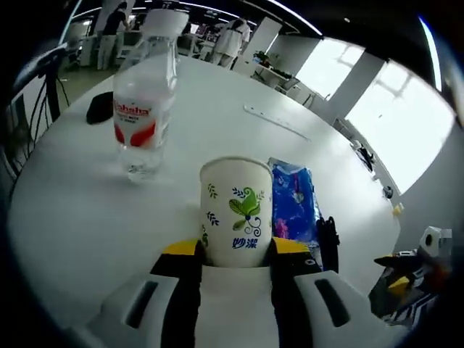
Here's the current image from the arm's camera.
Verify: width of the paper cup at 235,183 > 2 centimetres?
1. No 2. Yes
2

